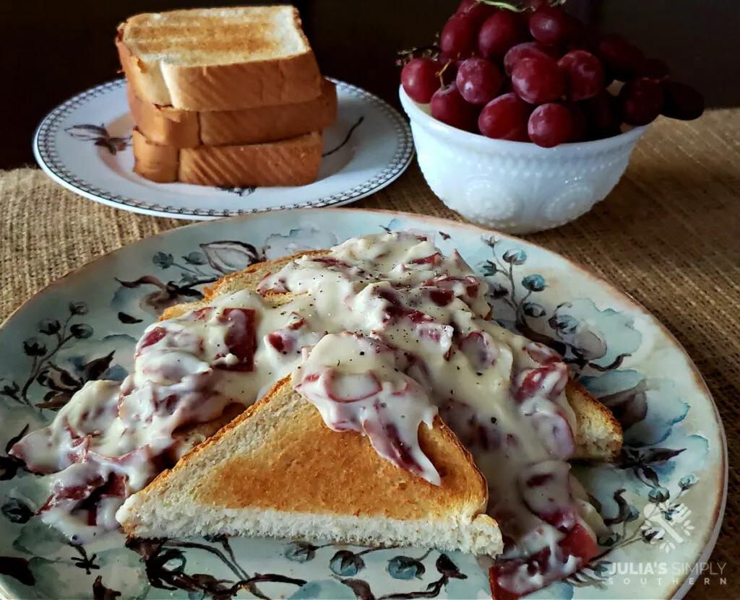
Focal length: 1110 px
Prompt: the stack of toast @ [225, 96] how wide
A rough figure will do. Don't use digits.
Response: Twelve centimetres

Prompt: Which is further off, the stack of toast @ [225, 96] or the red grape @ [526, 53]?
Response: The stack of toast

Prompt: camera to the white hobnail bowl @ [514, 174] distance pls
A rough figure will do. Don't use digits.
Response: Fifty-five centimetres

